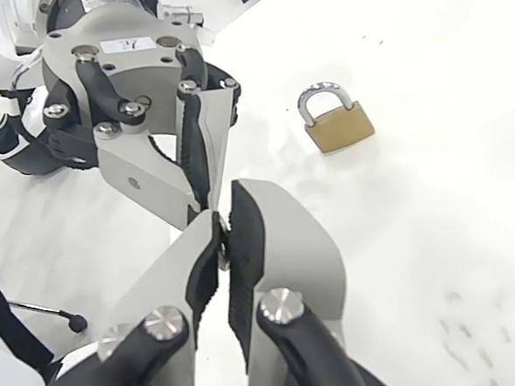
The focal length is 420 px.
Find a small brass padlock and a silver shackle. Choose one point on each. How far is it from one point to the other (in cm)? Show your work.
Small brass padlock: pixel (345, 125), depth: about 31.6 cm
Silver shackle: pixel (337, 91), depth: about 29.9 cm
Gap across the image: about 2.5 cm
Depth gap = 31.6 - 29.9 = 1.7 cm
Straight-line distance = sqrt(gap across the image^2 + depth gap^2) = sqrt(2.5^2 + 1.7^2) = 3.0 cm
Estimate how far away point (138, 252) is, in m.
1.590
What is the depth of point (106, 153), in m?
0.155
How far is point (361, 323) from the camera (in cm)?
24.9
